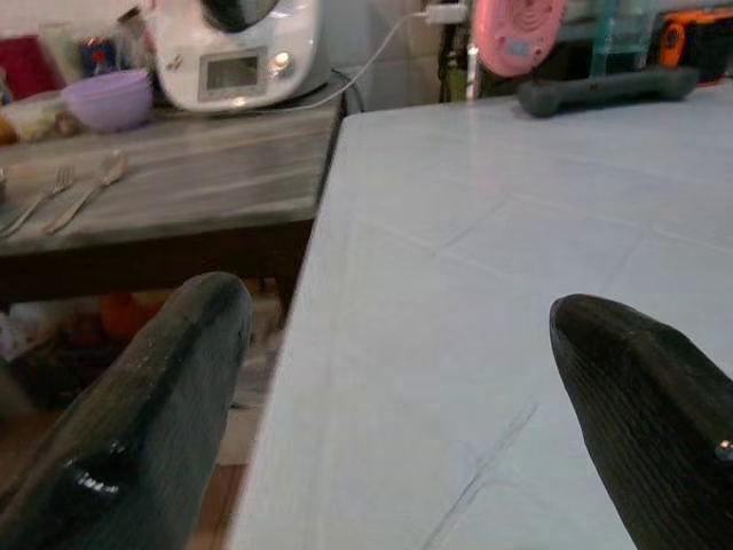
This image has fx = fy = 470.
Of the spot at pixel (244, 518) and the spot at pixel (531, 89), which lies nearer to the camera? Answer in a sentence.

Out of the spot at pixel (244, 518) and the spot at pixel (531, 89), closest to the camera is the spot at pixel (244, 518).

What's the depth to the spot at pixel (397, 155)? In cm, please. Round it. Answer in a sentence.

The spot at pixel (397, 155) is at a depth of 52 cm.

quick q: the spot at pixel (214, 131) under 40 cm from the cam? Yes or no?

no

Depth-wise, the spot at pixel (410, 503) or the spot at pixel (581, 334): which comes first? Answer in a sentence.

Measured from the camera, the closer of the spot at pixel (410, 503) and the spot at pixel (581, 334) is the spot at pixel (581, 334).

